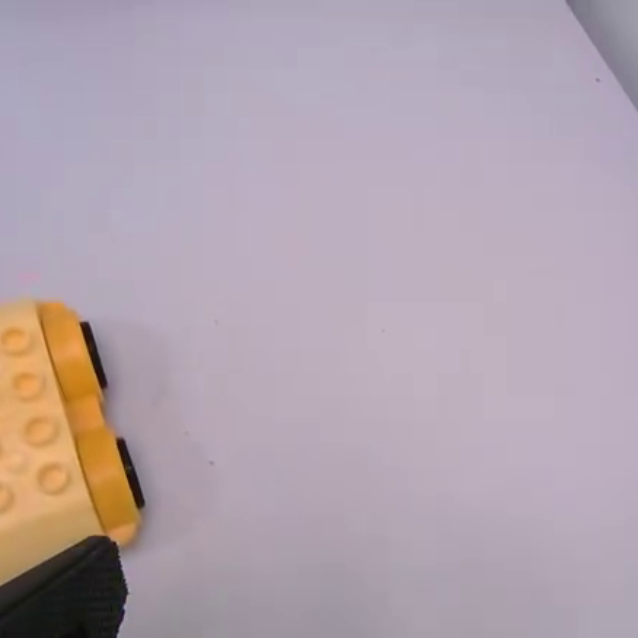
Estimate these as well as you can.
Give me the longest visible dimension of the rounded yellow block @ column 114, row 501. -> That's around 4.0 cm.
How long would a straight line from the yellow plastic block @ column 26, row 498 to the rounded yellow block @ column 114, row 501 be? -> approx 2.5 cm
